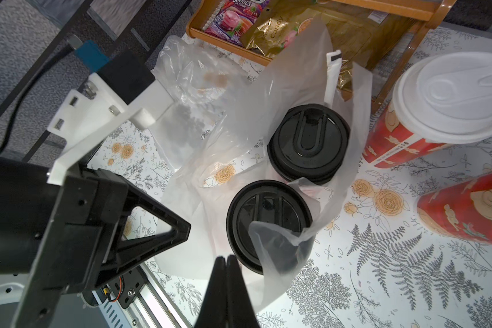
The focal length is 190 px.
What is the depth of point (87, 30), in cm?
44.7
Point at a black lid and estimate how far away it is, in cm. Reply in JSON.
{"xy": [308, 144], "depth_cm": 21.1}
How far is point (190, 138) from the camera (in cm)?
46.6
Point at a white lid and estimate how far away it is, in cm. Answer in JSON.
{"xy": [444, 98], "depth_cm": 18.2}
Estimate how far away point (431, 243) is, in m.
0.29
